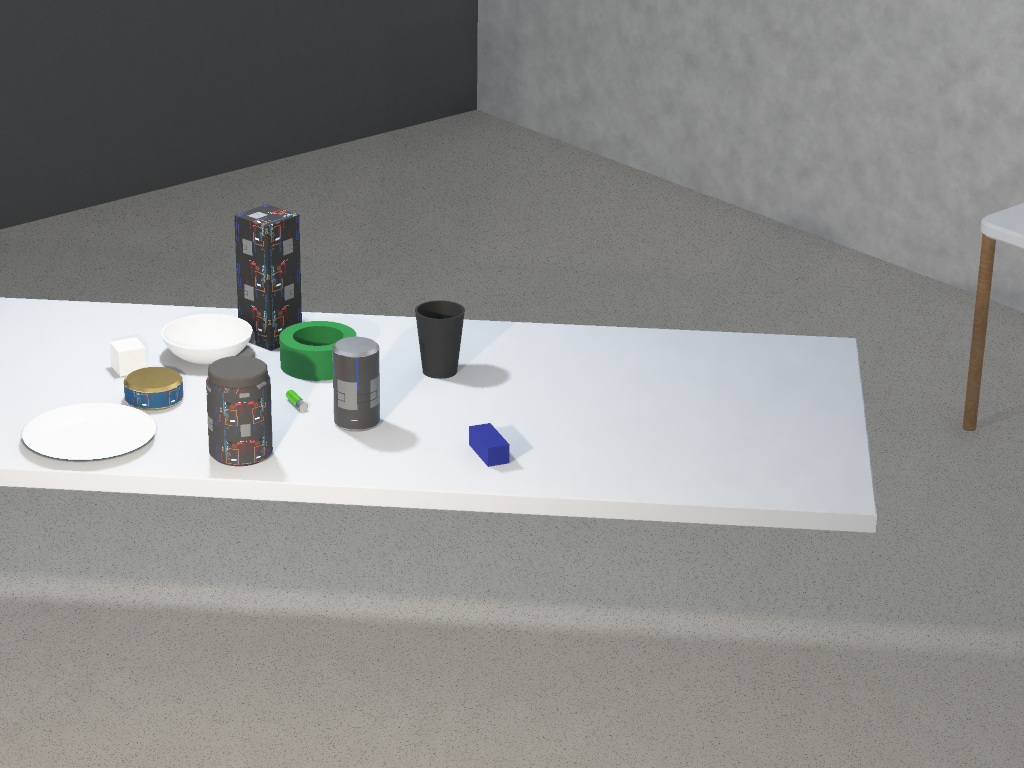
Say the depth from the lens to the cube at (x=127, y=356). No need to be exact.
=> 3.5 metres
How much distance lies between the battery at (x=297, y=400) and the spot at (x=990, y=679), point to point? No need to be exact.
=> 1.4 metres
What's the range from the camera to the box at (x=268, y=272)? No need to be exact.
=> 3.5 metres
